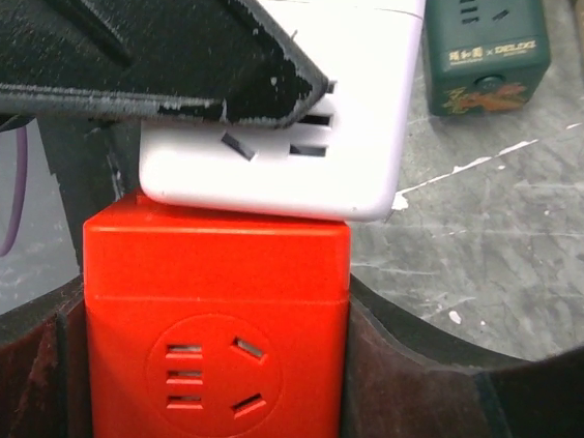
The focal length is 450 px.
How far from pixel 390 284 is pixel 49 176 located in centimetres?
30.3

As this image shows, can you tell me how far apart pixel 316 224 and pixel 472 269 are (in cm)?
22.2

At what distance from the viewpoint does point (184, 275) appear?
0.308 feet

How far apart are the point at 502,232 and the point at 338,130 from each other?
232mm

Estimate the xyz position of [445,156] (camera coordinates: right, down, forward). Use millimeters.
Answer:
(98, -40, 302)

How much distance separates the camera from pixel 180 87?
80mm

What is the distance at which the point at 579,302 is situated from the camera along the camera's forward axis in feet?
0.906

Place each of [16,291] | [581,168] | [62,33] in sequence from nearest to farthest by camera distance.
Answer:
[62,33] → [581,168] → [16,291]

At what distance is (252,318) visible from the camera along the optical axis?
0.313 feet

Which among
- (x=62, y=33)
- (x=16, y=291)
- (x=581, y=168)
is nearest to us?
(x=62, y=33)

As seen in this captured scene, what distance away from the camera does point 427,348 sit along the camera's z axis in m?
0.076

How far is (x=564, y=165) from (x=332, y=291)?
24.7cm

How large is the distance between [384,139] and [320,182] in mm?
15

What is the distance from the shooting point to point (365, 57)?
0.089 metres

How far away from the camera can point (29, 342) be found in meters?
0.072

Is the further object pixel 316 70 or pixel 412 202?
pixel 412 202

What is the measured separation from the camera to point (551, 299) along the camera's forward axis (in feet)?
0.917

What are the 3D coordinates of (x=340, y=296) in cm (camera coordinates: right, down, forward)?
(1.0, 1.6, 9.8)

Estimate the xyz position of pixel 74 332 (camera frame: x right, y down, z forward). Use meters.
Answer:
(-0.045, 0.023, 0.088)

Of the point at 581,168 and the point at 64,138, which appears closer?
the point at 581,168

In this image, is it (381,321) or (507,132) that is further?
(507,132)

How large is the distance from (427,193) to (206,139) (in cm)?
23.6

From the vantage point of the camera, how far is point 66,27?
7.7 centimetres
